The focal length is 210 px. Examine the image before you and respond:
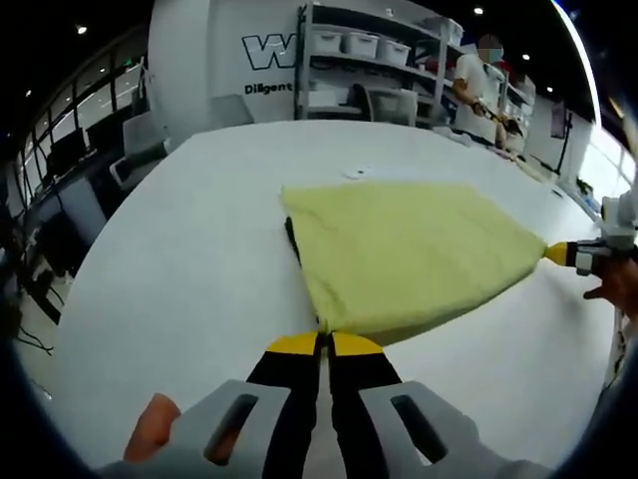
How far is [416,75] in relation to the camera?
72.47 inches

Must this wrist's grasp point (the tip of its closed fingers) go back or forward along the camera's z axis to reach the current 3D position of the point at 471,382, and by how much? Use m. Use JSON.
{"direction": "back", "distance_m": 0.024}

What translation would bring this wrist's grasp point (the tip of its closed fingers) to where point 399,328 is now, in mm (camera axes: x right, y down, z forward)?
(56, 14, 11)

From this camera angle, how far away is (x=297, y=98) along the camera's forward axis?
6.591 ft

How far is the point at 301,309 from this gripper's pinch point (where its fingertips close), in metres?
0.033

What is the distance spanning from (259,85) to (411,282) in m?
2.491

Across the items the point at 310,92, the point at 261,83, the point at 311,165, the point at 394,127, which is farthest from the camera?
the point at 261,83

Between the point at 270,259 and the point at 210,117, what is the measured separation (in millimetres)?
2195

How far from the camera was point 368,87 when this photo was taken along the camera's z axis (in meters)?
1.230

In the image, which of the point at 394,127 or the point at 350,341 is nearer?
the point at 350,341

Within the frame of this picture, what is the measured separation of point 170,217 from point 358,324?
0.904ft

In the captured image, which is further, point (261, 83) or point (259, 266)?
point (261, 83)

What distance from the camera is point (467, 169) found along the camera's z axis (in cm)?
46.9

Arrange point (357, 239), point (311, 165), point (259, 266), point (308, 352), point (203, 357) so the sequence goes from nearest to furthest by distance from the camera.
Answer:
point (308, 352) < point (203, 357) < point (259, 266) < point (357, 239) < point (311, 165)

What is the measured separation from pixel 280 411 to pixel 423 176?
42.8 cm

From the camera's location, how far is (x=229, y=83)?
5.467ft

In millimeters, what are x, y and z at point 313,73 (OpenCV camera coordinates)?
(-117, -1862, 1849)

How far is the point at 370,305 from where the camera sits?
147 millimetres

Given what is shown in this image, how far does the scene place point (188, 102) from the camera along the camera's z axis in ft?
4.754

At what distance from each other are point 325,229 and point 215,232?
12.5 centimetres

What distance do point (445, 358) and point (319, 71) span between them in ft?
8.631

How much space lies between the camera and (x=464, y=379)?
4.08 inches

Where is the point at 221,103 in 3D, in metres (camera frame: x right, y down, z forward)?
(-0.807, -1.071, 1.278)

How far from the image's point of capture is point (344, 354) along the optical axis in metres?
0.086

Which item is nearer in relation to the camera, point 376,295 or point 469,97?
point 376,295

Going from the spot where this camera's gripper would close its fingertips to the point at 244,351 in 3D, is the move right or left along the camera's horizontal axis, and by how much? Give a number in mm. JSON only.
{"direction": "left", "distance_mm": 52}

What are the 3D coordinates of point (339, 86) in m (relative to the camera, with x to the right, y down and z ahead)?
(0.183, -1.794, 2.020)
